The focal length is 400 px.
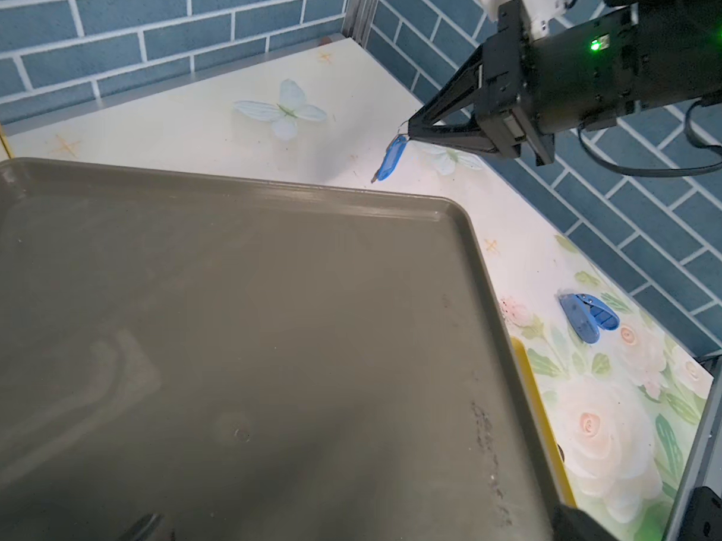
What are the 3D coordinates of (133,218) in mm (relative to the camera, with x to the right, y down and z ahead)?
(-88, -18, 156)

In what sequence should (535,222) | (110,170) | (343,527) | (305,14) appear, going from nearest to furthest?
(343,527), (110,170), (535,222), (305,14)

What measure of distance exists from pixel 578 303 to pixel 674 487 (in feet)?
0.669

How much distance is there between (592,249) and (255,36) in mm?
572

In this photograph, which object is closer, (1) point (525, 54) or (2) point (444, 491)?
(2) point (444, 491)

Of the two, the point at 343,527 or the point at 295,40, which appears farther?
the point at 295,40

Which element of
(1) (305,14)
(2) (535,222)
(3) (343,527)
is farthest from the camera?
(1) (305,14)

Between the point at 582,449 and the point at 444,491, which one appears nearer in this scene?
the point at 444,491

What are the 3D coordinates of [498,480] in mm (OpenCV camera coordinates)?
(51, 73, 144)

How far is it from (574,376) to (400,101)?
428mm

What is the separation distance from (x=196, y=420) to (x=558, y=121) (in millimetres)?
259

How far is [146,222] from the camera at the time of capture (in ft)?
0.516

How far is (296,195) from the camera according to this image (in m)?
0.180

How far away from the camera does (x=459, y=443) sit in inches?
5.80

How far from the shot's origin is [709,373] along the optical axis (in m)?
0.536

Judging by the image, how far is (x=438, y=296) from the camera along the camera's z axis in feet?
0.586

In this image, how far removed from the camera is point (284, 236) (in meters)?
0.172

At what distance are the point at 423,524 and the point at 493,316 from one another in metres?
0.085

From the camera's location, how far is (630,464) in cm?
41.1

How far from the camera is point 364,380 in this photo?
0.149m

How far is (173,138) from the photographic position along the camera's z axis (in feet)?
1.471

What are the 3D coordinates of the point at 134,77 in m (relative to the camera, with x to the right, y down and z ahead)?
(-0.271, -0.214, 0.488)

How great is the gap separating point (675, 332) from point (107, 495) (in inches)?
27.78
